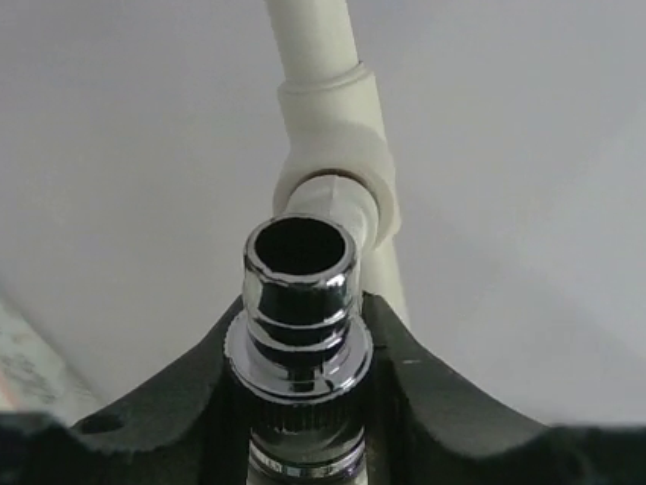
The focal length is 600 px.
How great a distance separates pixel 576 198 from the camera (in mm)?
547

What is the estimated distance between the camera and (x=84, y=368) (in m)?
0.694

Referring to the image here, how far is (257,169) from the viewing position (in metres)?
0.507

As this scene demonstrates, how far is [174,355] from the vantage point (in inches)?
27.11

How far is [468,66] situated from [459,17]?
1.58 inches

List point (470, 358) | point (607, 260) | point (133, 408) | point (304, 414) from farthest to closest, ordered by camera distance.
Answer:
point (470, 358)
point (607, 260)
point (304, 414)
point (133, 408)

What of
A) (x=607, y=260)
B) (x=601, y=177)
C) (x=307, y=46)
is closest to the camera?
(x=307, y=46)

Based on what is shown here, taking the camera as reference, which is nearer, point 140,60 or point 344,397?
point 344,397

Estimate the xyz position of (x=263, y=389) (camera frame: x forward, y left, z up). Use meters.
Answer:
(0.101, 0.010, -0.025)

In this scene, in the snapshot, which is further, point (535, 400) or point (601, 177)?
point (535, 400)

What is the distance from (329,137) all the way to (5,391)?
1.711 ft

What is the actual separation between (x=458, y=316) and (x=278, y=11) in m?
0.526

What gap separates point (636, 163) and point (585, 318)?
0.220 m

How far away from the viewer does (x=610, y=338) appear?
27.77 inches

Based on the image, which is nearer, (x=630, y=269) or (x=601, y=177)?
(x=601, y=177)

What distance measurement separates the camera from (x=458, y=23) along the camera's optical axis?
16.66 inches

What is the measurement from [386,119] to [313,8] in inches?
11.81

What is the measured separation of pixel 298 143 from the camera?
0.190m

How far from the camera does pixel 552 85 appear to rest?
1.520ft

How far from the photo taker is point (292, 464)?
0.358 feet

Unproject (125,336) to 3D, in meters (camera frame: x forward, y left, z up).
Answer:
(0.659, 0.220, -0.105)

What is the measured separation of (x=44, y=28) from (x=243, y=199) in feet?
0.675

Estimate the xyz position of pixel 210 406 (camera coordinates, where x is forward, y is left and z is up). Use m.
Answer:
(0.083, 0.016, -0.023)
